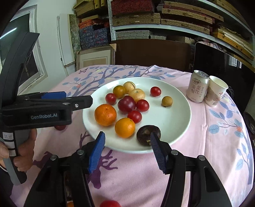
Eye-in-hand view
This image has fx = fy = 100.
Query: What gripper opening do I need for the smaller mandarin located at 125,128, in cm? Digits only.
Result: 3.8
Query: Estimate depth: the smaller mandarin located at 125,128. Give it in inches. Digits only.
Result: 6.5
